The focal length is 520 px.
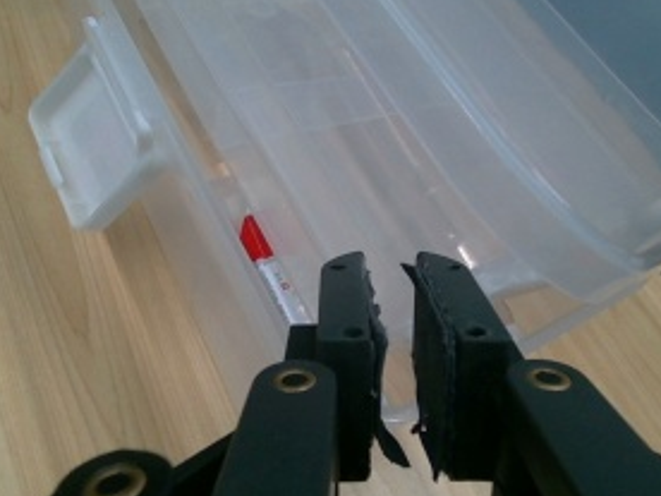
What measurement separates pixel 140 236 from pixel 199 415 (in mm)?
100

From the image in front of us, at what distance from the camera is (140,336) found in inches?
9.73

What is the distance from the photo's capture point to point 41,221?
0.265 meters

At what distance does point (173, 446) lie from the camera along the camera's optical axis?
0.225 metres

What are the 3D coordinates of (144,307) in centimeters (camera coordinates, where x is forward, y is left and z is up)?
(25.5, 9.0, -2.9)

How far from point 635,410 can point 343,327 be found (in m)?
0.301

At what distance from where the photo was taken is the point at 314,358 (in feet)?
0.275

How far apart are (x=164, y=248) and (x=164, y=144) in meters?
0.088

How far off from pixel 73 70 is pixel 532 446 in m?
0.236

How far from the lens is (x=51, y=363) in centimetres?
23.0

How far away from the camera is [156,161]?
205 millimetres

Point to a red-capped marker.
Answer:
[269,264]

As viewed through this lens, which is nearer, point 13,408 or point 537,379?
point 537,379

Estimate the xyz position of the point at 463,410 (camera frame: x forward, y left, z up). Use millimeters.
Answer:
(76, -20, -24)

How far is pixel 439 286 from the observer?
0.091m

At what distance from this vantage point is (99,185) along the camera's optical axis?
0.704 feet

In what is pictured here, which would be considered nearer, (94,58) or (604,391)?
(94,58)

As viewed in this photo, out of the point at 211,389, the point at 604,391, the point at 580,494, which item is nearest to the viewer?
the point at 580,494
